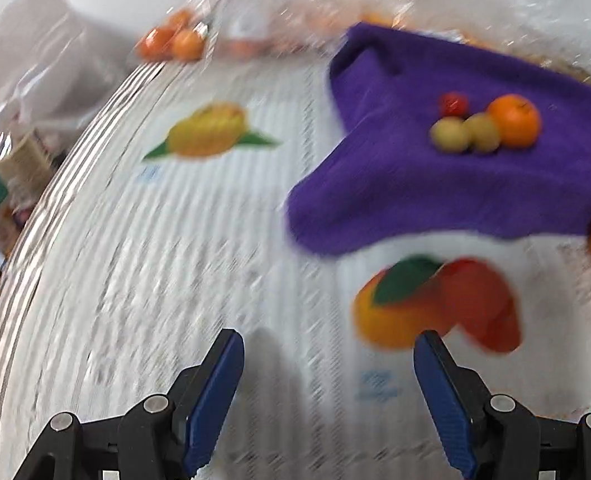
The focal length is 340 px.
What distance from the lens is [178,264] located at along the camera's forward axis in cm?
15.4

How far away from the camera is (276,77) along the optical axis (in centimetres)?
26.8

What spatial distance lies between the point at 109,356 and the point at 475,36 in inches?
16.61

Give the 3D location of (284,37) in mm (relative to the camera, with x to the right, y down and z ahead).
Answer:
(-14, -183, 272)

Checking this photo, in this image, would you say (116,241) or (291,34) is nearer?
(116,241)

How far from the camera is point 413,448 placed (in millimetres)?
103

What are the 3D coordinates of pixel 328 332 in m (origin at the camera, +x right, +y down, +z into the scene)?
(0.013, 0.037, 0.134)

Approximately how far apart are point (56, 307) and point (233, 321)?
0.308ft

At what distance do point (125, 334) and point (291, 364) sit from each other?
0.073 meters

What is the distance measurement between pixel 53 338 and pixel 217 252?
9.3 centimetres

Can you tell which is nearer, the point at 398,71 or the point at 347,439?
the point at 347,439

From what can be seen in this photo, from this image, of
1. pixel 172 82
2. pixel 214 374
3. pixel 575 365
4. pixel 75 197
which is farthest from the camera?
pixel 172 82

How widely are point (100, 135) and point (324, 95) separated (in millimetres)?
177

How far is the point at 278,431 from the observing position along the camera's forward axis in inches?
4.31

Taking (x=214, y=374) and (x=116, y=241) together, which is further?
(x=116, y=241)

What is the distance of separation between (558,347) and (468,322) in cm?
5.3

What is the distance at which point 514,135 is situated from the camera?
0.636ft

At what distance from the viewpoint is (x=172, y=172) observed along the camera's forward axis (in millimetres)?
194

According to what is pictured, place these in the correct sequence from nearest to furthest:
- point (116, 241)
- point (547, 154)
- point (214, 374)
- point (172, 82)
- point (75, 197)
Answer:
point (214, 374) < point (116, 241) < point (75, 197) < point (547, 154) < point (172, 82)

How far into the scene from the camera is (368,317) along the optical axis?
13.8 cm

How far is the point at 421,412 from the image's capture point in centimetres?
11.2

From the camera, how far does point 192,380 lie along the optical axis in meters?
0.086

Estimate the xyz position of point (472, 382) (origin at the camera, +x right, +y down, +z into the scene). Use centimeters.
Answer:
(4.7, 3.8, 7.7)
